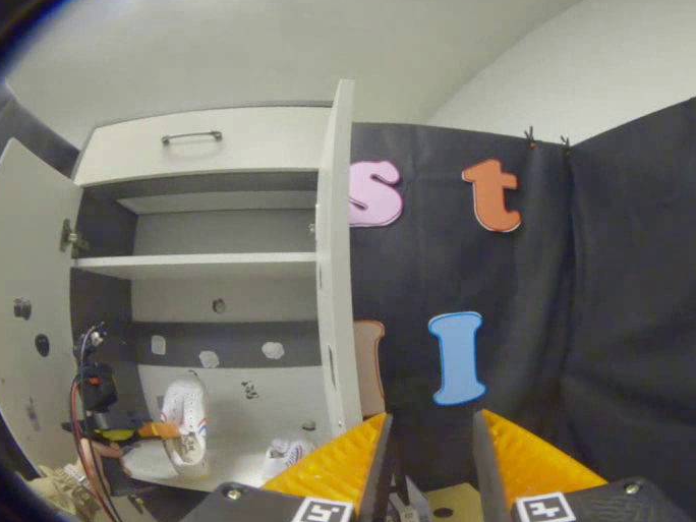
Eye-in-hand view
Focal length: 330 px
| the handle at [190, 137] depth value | 0.51 m |
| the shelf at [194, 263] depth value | 0.49 m |
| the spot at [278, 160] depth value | 0.52 m |
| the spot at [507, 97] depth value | 1.80 m |
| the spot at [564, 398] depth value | 0.70 m |
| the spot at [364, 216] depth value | 0.90 m |
